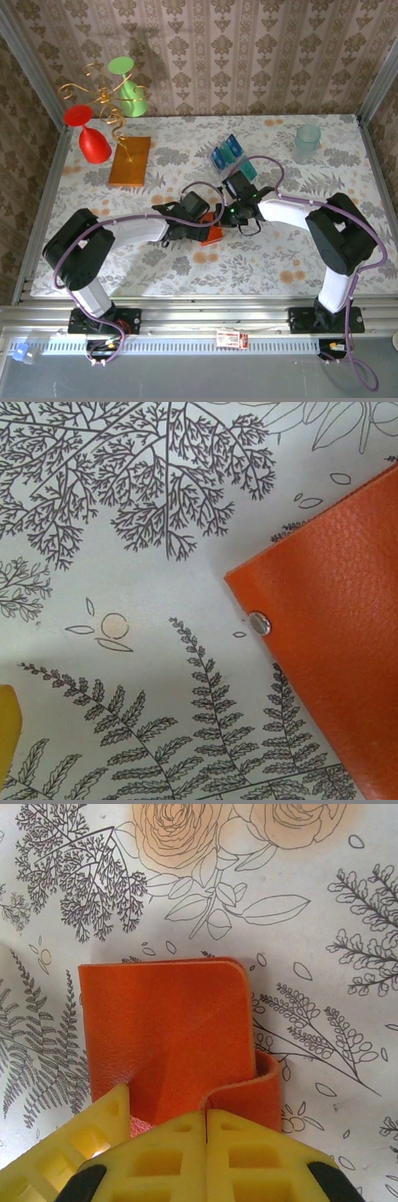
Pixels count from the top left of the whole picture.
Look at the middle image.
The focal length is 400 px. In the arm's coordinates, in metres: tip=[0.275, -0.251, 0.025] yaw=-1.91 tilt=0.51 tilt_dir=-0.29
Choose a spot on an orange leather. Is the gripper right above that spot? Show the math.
Orange leather: at (389, 606)
Spot straight below the gripper: (217, 687)
Offset right in the image ≈ 0.041 m
Offset up in the image ≈ 0.022 m
Image right, in the arm's axes = (cos(yaw), sin(yaw)) = (cos(-1.91), sin(-1.91)) = (-0.333, -0.943)
Image up, in the arm's axes = (-sin(yaw), cos(yaw)) = (0.943, -0.333)
Move = offset right × image right + offset up × image up = 0.041 × (-0.333, -0.943) + 0.022 × (0.943, -0.333) = (0.007, -0.046) m
Target = tip + move = (0.275, -0.251) + (0.007, -0.046) = (0.282, -0.297) m
Length of the move = √(0.007² + (-0.046)²) = 0.047 m
Lined up (within 0.02 m)? 0.047 ≥ 0.02, so no
